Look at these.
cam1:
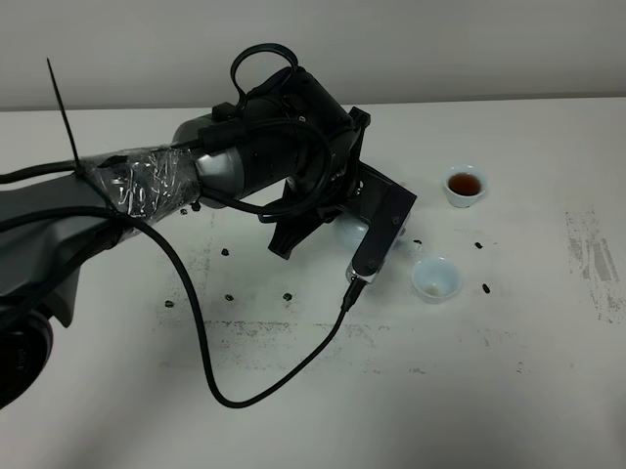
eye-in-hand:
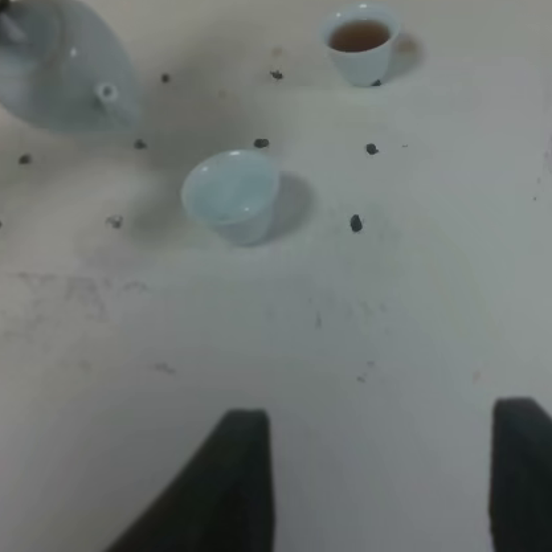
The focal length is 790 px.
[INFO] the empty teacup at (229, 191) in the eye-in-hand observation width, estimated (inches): 2.2
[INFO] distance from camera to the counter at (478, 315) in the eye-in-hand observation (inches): 17.0
